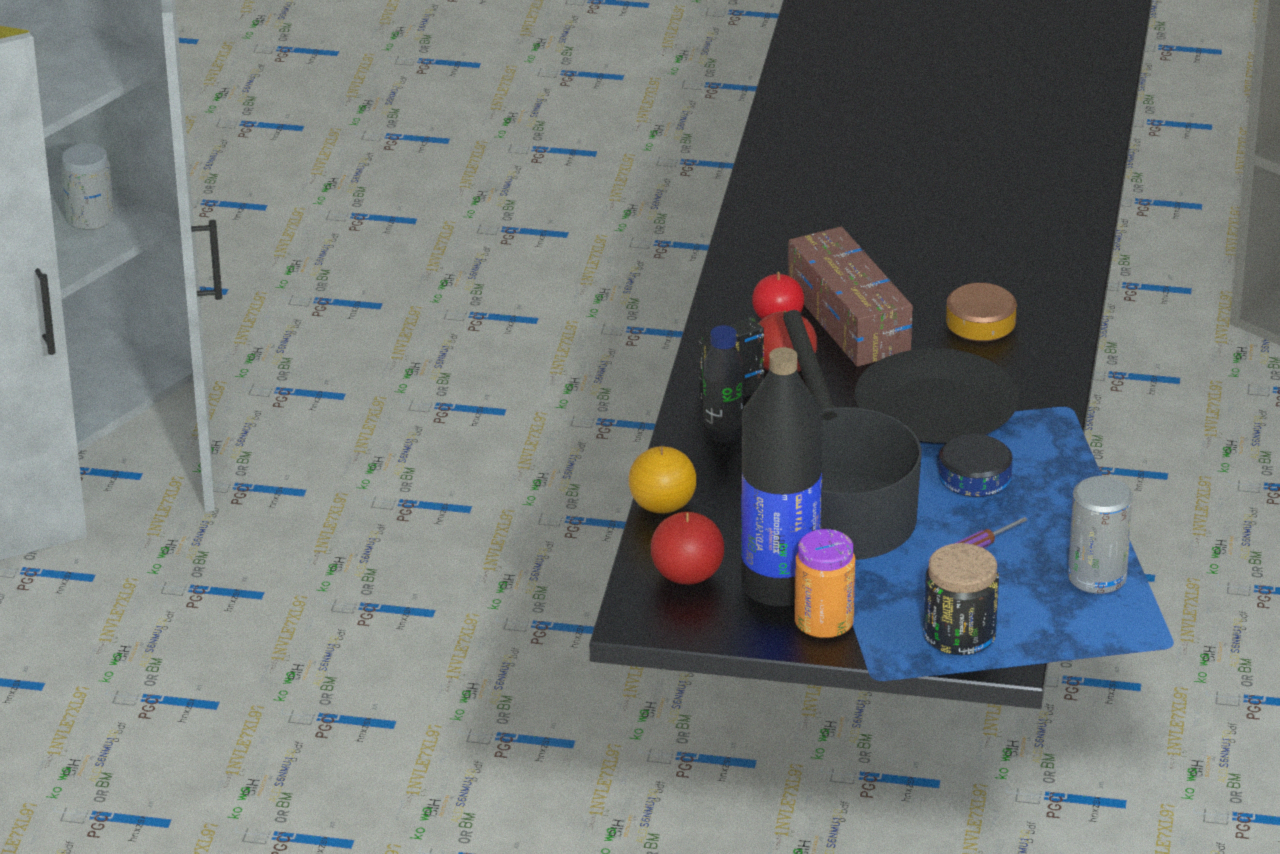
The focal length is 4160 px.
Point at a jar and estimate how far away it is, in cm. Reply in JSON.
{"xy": [825, 583], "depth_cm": 456.2}
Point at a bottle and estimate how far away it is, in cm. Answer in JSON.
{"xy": [779, 479], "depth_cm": 456.1}
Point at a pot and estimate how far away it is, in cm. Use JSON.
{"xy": [861, 464], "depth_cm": 484.7}
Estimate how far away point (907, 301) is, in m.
5.032
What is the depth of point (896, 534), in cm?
473.3
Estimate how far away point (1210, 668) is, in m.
5.696
